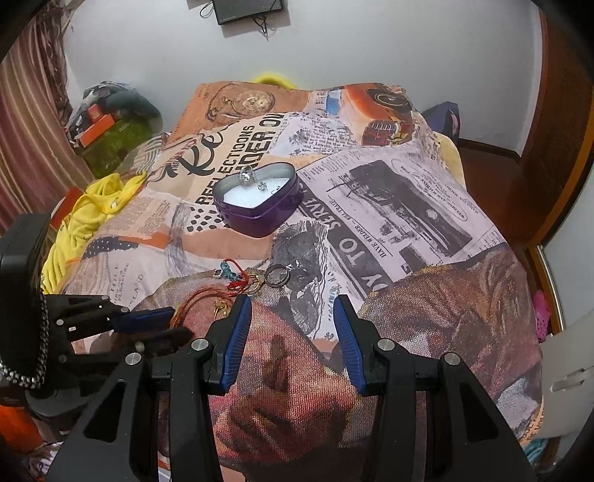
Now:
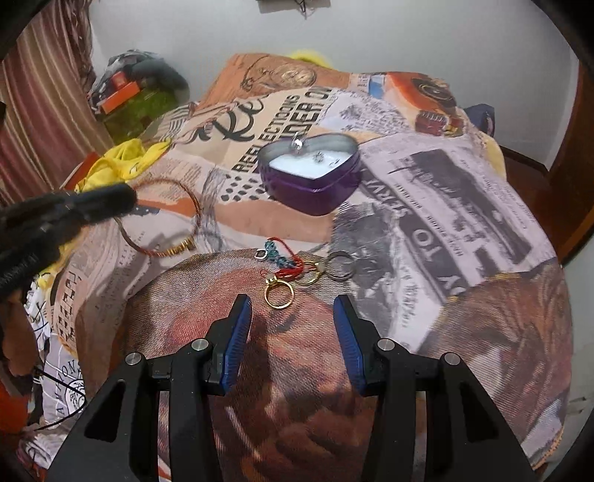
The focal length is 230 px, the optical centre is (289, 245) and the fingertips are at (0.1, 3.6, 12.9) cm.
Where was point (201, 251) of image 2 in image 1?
[173, 276]
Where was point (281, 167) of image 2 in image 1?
[231, 199]
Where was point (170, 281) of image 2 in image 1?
[153, 302]
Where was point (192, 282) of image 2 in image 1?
[169, 301]
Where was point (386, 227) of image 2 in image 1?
[316, 240]
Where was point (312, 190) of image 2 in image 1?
[253, 217]
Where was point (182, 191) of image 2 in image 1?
[155, 226]
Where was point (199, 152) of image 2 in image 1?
[168, 189]
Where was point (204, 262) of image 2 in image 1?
[176, 285]
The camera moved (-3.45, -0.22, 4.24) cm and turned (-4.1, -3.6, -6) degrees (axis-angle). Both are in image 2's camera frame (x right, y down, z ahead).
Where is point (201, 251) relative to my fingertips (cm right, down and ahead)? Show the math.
In image 1: (173, 276)
Lens distortion: too large to triangulate
Depth by eye ≈ 17.1 cm
Right of the camera ≈ -6.9 cm
Down from the camera ≈ 0.5 cm
From the fingertips = (right, down, depth) − fingertips = (-6.9, 0.5, 17.1) − (0.1, 3.6, 12.9) = (-7.0, -3.1, 4.2) cm
Would closing now pinch that exact spot? no
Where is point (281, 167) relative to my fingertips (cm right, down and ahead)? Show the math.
In image 1: (231, 199)
Lens distortion: small
Without the rotation = (231, 199) rotated by (4.1, 3.6, 6) degrees = (251, 177)
Shift in x = 251 − 281 = -30 px
Pixels from centre = 251 − 289 = -38 px
Depth = (focal length × move right − pixels from centre × move ahead) / shift = (230 × (-3.45) − (-38) × 4.24) / (-30) = (-793.5 − (-161.12)) / (-30) = -632.38 / (-30) = 21.1 cm
Right of the camera ≈ -0.7 cm
Down from the camera ≈ -7.4 cm
From the fingertips = (right, down, depth) − fingertips = (-0.7, -7.4, 21.1) − (0.1, 3.6, 12.9) = (-0.8, -11.0, 8.2) cm
Would closing now pinch that exact spot? no
